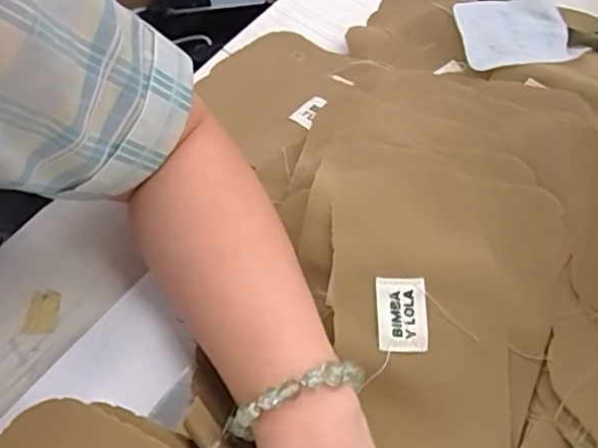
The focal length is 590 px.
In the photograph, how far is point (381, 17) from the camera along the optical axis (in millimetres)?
490

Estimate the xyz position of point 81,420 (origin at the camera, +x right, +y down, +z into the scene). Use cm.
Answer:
(-10.1, 9.2, 29.4)

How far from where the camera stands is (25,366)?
1.142ft

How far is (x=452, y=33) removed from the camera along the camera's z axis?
0.440 m

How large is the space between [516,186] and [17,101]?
272mm

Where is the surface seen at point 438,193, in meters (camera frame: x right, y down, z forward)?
(0.088, -0.019, 0.362)

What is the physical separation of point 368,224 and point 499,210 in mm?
82

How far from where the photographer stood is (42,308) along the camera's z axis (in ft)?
1.193

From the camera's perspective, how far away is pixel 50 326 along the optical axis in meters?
0.359

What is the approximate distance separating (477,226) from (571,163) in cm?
7.0

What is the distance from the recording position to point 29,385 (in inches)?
13.50

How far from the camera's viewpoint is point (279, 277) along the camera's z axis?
0.997 feet

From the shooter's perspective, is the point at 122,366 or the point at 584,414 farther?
the point at 122,366

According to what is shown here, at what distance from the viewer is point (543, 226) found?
334 mm

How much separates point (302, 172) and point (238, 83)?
0.416 feet

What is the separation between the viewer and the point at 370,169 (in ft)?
1.211

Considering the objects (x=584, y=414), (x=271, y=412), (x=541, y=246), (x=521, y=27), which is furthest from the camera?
(x=521, y=27)

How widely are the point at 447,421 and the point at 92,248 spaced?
23.5cm

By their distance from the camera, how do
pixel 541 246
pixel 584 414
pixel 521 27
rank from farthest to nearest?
1. pixel 521 27
2. pixel 541 246
3. pixel 584 414

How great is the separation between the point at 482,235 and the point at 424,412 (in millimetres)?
106

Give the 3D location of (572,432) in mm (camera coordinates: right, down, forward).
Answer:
(140, 106, 297)

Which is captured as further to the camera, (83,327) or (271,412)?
(83,327)

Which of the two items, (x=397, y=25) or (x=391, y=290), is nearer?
(x=391, y=290)
